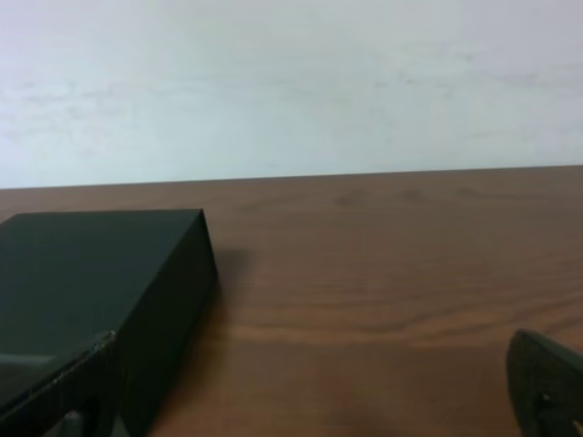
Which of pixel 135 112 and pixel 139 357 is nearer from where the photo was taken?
pixel 139 357

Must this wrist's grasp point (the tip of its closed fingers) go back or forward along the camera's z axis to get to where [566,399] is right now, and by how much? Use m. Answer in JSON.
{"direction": "back", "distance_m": 0.023}

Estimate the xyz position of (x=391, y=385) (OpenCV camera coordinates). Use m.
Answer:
(0.073, 0.122, 0.283)

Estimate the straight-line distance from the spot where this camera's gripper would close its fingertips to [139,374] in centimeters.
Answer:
21.6

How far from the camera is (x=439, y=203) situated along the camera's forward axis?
50.8 cm

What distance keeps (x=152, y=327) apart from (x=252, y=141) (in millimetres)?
400

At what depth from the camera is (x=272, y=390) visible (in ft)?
0.959

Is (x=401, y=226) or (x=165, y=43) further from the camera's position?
(x=165, y=43)

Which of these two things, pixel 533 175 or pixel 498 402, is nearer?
pixel 498 402

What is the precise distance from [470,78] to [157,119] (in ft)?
1.564

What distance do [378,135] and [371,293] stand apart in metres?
0.305

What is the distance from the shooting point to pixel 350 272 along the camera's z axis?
0.403 metres

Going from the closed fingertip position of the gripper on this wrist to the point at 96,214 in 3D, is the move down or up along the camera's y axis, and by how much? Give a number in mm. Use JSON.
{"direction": "up", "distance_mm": 39}

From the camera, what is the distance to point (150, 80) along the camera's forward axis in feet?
1.994

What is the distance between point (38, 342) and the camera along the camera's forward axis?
0.806ft

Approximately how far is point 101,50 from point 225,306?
45.7 centimetres

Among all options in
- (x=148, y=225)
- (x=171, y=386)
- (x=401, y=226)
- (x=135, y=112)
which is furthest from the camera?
(x=135, y=112)

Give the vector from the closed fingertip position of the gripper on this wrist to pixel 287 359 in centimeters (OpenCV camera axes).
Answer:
(-0.7, 7.9, 22.1)

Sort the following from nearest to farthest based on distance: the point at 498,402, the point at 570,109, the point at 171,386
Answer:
the point at 498,402 < the point at 171,386 < the point at 570,109

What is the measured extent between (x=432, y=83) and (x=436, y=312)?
355 mm

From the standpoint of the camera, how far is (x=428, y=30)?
1.708 feet

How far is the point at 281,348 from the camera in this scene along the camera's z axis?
0.326m

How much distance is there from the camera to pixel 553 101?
53.8cm

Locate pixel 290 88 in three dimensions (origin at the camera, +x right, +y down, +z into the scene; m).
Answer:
(0.000, -0.193, 0.582)

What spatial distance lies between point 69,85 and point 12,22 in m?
0.110

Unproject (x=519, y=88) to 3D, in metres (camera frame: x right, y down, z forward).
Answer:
(0.321, -0.184, 0.537)

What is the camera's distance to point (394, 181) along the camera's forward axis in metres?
0.582
